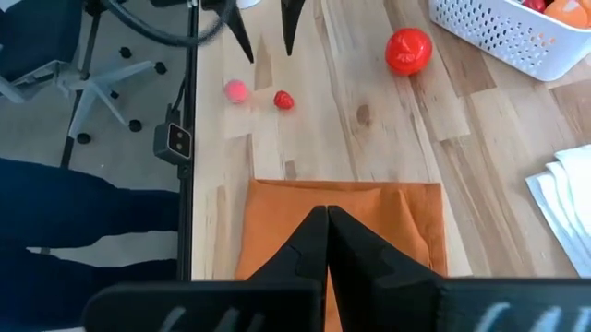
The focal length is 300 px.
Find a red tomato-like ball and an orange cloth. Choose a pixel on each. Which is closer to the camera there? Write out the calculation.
Red tomato-like ball: pixel (409, 49), depth ~ 35.1 cm
Orange cloth: pixel (397, 207), depth ~ 31.5 cm
Compare the depths: 31.5 < 35.1
Closer to the camera: orange cloth
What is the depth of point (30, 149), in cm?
198.1
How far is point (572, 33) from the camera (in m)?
0.258
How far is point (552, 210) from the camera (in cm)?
28.0
